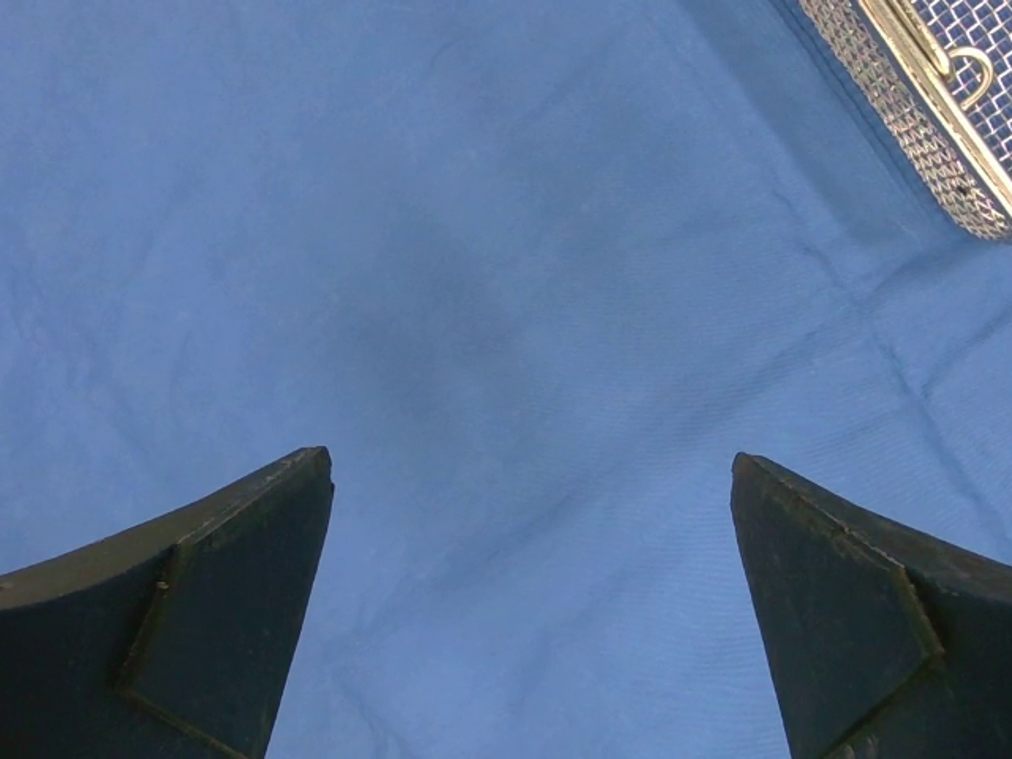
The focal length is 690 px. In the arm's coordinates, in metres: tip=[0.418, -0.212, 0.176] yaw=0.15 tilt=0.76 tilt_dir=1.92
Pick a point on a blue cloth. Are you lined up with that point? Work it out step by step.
Blue cloth: pixel (514, 245)
Where the gripper would land if it went straight down: (597, 379)
Error right in the image ~ -0.036 m
Error up in the image ~ 0.058 m
Image right, in the arm's axes = (cos(yaw), sin(yaw)) = (cos(0.15), sin(0.15)) = (0.989, 0.149)
Image up, in the arm's axes = (-sin(yaw), cos(yaw)) = (-0.149, 0.989)
Move = error right * image right + error up * image up = -0.036 * (0.989, 0.149) + 0.058 * (-0.149, 0.989) = (-0.044, 0.052) m
New position = tip + move = (0.418, -0.212) + (-0.044, 0.052) = (0.374, -0.160) m
Distance to move = sqrt((-0.044)**2 + 0.052**2) = 0.068 m
Lined up (within 0.02 m)? 0.068 >= 0.02, so no
